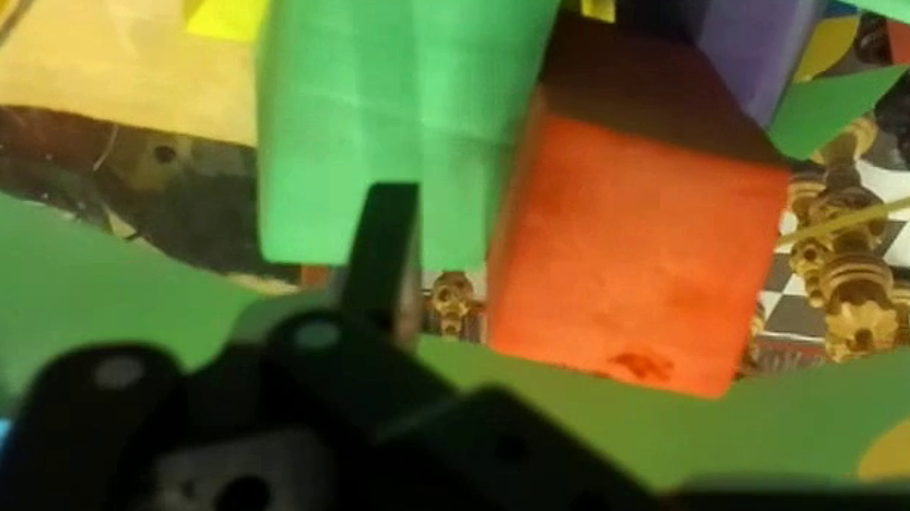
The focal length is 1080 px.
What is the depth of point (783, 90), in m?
0.241
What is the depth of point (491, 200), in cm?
17.5
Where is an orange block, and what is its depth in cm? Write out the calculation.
Pixel: (646, 192)
Opposite edges: (511, 176), (771, 248)
Span in the image = sqrt((771 - 511)^2 + (248 - 176)^2) = 270 px
True span ≈ 3.9 cm
Depth = focal length * true span / span in the image = 1080 * 3.9 / 270 = 15.6 cm
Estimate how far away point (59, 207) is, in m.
0.193
